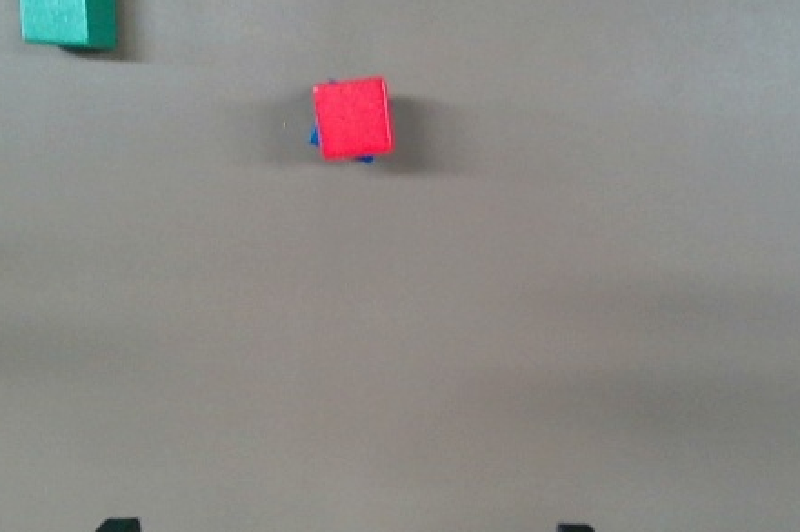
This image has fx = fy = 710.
Which has less clearance from the photo's bottom edge, the red block at (351, 109) or the green cube at (64, 6)? Answer: the red block
Which of the red block at (351, 109) or the green cube at (64, 6) sits with a smaller gap to the image's lower border? Answer: the red block
Seen from behind a backlit sign showing this photo, does the green cube at (64, 6) appear to the right or left of the red block at (351, 109)? Answer: right
If a tracker's offset is estimated x minus true x (rightward positive), and it put the estimate on the green cube at (64, 6) when the truth was the red block at (351, 109), is the offset positive or negative? Answer: negative
